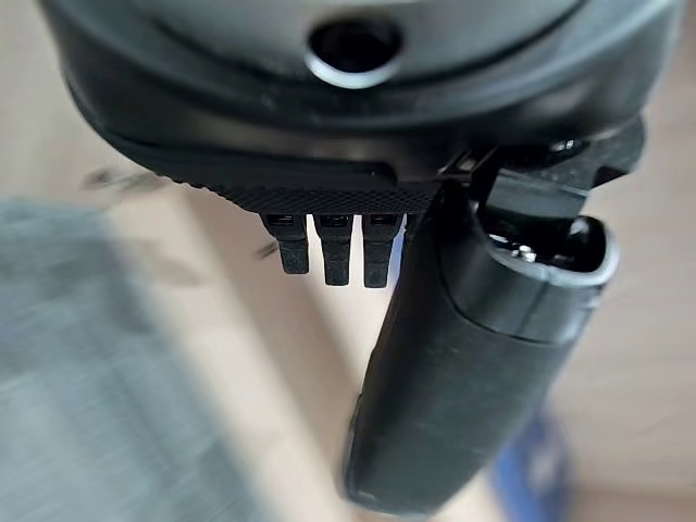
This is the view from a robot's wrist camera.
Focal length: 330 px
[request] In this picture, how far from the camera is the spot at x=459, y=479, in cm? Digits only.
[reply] 7.4
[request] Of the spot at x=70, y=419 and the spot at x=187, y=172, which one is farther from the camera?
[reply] spot at x=70, y=419
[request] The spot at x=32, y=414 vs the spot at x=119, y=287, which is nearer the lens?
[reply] spot at x=32, y=414
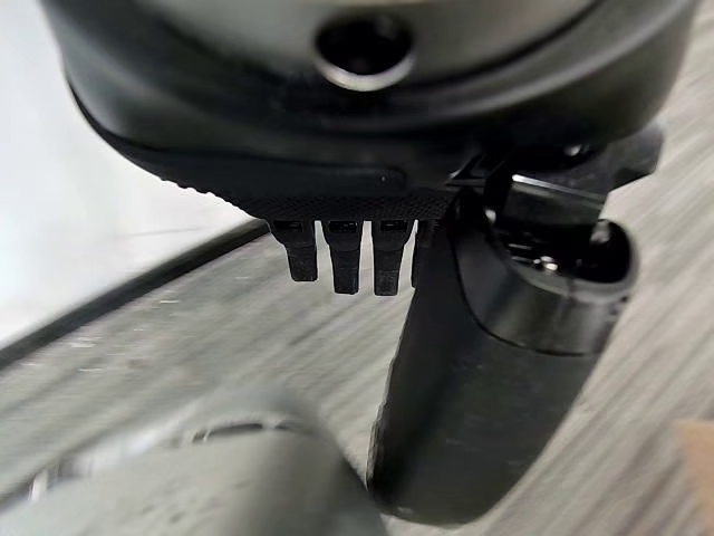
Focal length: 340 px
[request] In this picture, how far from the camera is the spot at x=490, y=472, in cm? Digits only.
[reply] 7.9
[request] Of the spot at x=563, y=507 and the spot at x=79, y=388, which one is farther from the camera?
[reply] spot at x=563, y=507
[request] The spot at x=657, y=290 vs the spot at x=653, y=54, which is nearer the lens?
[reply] spot at x=653, y=54
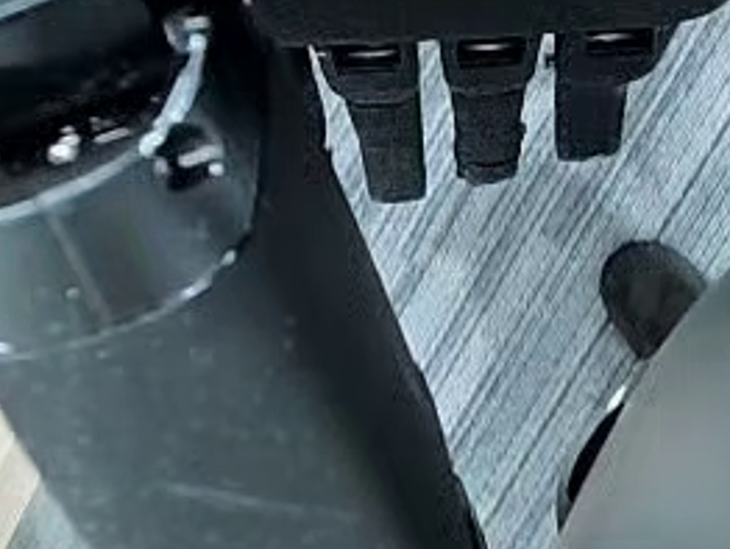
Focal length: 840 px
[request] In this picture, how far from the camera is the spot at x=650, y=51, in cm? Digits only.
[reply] 10.7
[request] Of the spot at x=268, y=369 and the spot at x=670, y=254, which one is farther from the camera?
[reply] spot at x=670, y=254
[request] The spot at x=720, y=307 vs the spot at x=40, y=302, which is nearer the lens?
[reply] spot at x=40, y=302
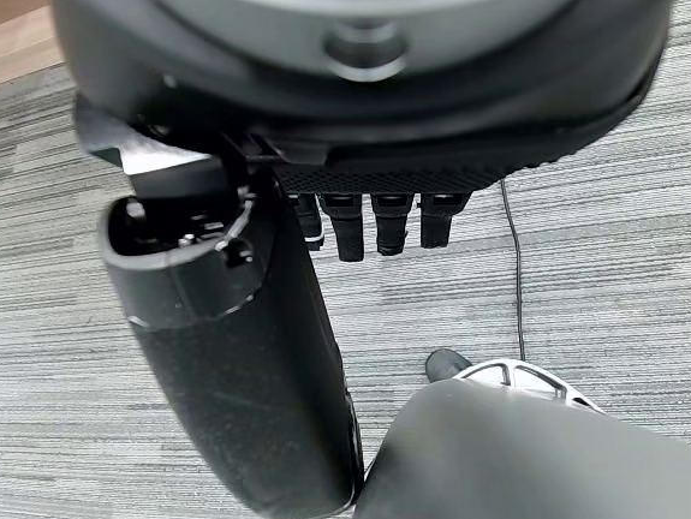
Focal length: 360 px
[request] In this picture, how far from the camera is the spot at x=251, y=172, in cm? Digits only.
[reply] 6.7
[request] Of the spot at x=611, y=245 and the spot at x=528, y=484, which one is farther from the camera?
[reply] spot at x=611, y=245
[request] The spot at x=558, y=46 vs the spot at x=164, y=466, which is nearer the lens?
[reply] spot at x=558, y=46
